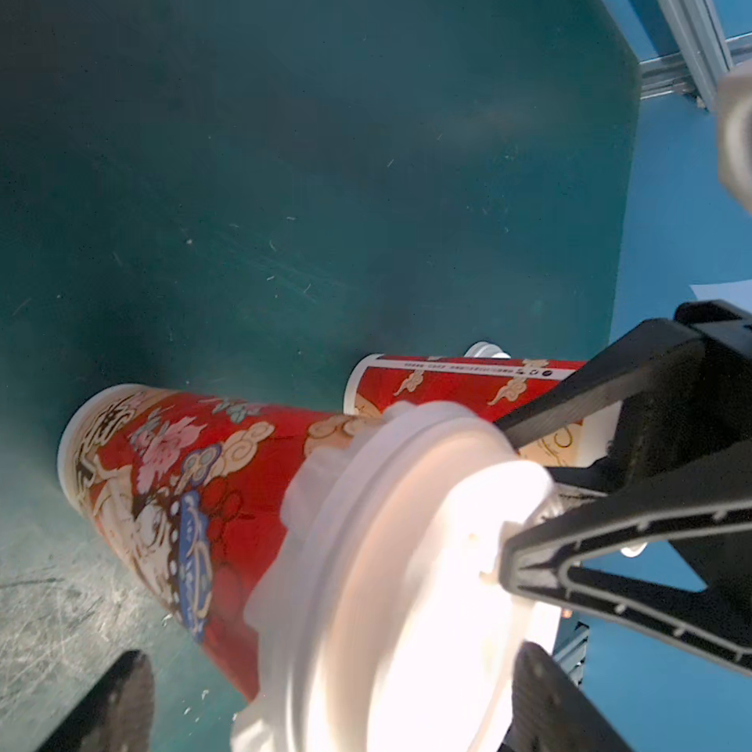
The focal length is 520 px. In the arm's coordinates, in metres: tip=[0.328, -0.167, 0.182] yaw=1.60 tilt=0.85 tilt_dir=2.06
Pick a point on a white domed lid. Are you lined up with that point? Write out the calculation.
White domed lid: pixel (403, 580)
Where the gripper would land if it went straight down: (328, 648)
Gap right in the image: about 0.012 m
Gap up in the image: about 0.010 m
Image right, in the arm's axes = (cos(yaw), sin(yaw)) = (cos(1.60), sin(1.60)) = (-0.029, 1.000)
Image up, in the arm's axes = (-sin(yaw), cos(yaw)) = (-1.000, -0.029)
Move = gap right * image right + gap up * image up = 0.012 * (-0.029, 1.000) + 0.010 * (-1.000, -0.029) = (-0.010, 0.012) m
New position = tip + move = (0.328, -0.167) + (-0.010, 0.012) = (0.318, -0.155) m
Length of the move = sqrt((-0.010)^2 + 0.012^2) = 0.016 m
Lined up (within 0.02 m)? 0.016 < 0.02, so yes
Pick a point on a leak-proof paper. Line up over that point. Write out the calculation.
Leak-proof paper: pixel (296, 498)
Where the gripper would land if it went straight down: (328, 648)
Gap right in the image: about 0.010 m (measured parallel to the ground, though from here the point appears left of the landing spot)
Gap up in the image: about 0.019 m
Image right, in the arm's axes = (cos(yaw), sin(yaw)) = (cos(1.60), sin(1.60)) = (-0.029, 1.000)
Image up, in the arm's axes = (-sin(yaw), cos(yaw)) = (-1.000, -0.029)
Move = gap right * image right + gap up * image up = 0.010 * (-0.029, 1.000) + 0.019 * (-1.000, -0.029) = (-0.019, 0.009) m
New position = tip + move = (0.328, -0.167) + (-0.019, 0.009) = (0.309, -0.158) m
Length of the move = sqrt((-0.019)^2 + 0.009^2) = 0.021 m
Lined up before moving (within 0.02 m)? 0.021 >= 0.02, so no
